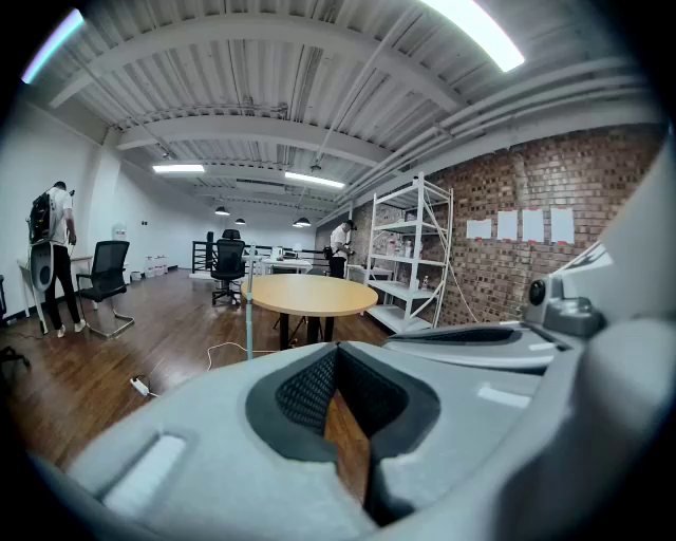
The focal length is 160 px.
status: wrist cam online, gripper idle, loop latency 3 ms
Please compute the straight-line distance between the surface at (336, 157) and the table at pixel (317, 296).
298 cm.
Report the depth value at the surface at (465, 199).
148 cm.
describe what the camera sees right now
A fisheye view of an office-like room with a wood floor, a round table, black chairs, white shelving by a brick wall and two people standing, with grey gripper parts in the foreground.
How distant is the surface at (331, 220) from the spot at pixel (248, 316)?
506 cm.
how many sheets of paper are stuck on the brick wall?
There are four sheets of paper on the brick wall.
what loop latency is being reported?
The reported loop latency is 3 ms.
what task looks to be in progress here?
It isn't clear, but two people are standing at work in different parts of the room while the gripper isn't holding anything visible.
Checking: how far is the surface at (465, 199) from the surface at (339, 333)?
218 cm.
